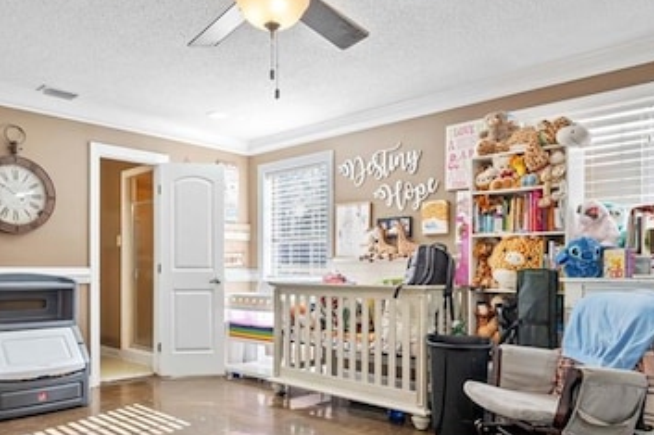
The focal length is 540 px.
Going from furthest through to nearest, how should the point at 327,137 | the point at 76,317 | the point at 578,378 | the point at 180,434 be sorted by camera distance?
the point at 327,137 → the point at 76,317 → the point at 180,434 → the point at 578,378

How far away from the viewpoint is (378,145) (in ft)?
16.3

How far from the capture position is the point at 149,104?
4.64 metres

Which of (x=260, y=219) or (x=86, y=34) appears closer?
(x=86, y=34)

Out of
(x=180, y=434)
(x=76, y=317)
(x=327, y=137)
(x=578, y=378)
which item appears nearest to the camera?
(x=578, y=378)

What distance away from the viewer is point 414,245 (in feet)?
15.0

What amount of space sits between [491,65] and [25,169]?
3.62 m

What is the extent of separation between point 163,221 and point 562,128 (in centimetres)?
334

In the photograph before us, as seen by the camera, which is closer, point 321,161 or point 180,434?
point 180,434

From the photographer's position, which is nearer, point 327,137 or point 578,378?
point 578,378

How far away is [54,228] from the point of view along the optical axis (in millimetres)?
4327

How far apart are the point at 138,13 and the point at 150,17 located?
0.08m

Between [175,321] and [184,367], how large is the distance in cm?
45

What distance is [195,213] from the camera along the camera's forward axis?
5.11 meters

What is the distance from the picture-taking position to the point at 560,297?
3.55m

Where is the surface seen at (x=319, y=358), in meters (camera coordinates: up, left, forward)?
(-1.09, 0.07, 4.06)

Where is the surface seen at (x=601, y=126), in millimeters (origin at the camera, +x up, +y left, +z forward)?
(570, -1775, 3869)

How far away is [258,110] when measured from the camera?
4899 millimetres

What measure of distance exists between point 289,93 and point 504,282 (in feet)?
7.20

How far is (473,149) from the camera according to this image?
434 cm

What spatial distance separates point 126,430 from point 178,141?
3027 mm

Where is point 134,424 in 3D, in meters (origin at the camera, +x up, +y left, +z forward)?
(-1.40, 1.30, 3.37)

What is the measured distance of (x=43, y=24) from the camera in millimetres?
3110
